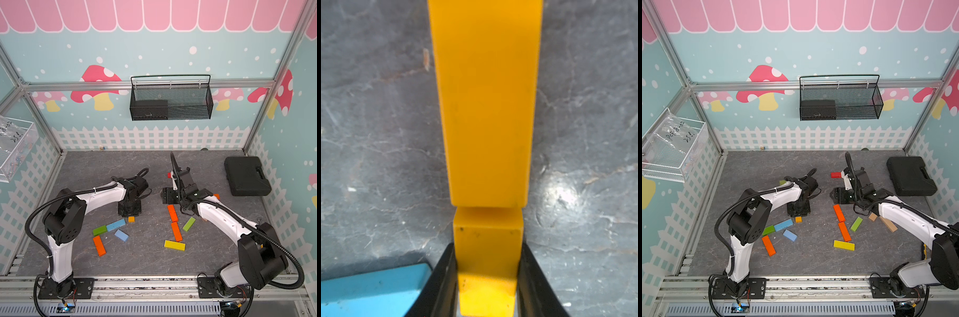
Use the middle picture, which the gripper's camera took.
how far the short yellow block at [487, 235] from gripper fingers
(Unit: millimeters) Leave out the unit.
26

